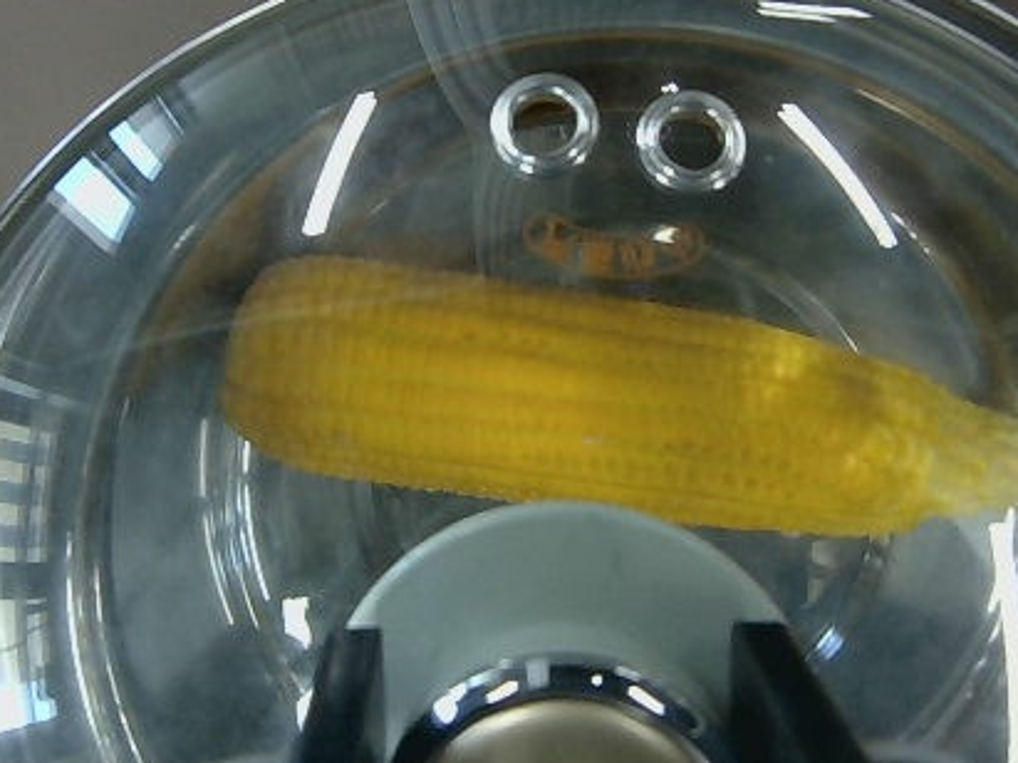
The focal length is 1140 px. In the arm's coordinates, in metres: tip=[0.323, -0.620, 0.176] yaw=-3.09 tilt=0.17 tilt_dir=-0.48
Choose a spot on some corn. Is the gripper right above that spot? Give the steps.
Corn: pixel (390, 375)
Going straight down, the gripper lands at: (555, 688)
Offset right in the picture ≈ -0.039 m
Offset up in the picture ≈ 0.036 m
Picture right, in the arm's axes = (cos(yaw), sin(yaw)) = (cos(-3.09), sin(-3.09)) = (-0.999, -0.052)
Picture up, in the arm's axes = (-sin(yaw), cos(yaw)) = (0.052, -0.999)
Move = offset right · picture right + offset up · picture up = -0.039 · (-0.999, -0.052) + 0.036 · (0.052, -0.999) = (0.041, -0.034) m
Target = tip + move = (0.323, -0.620) + (0.041, -0.034) = (0.364, -0.654) m
Length of the move = √(0.041² + (-0.034)²) = 0.053 m
Lined up (within 0.02 m)? 0.053 ≥ 0.02, so no
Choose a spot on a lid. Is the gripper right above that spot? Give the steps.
Lid: pixel (355, 226)
Going straight down, the gripper lands at: (555, 688)
Offset right in the picture ≈ -0.048 m
Offset up in the picture ≈ 0.067 m
Picture right, in the arm's axes = (cos(yaw), sin(yaw)) = (cos(-3.09), sin(-3.09)) = (-0.999, -0.052)
Picture up, in the arm's axes = (-sin(yaw), cos(yaw)) = (0.052, -0.999)
Move = offset right · picture right + offset up · picture up = -0.048 · (-0.999, -0.052) + 0.067 · (0.052, -0.999) = (0.051, -0.064) m
Target = tip + move = (0.323, -0.620) + (0.051, -0.064) = (0.374, -0.684) m
Length of the move = √(0.051² + (-0.064)²) = 0.082 m
Lined up (within 0.02 m)? 0.082 ≥ 0.02, so no
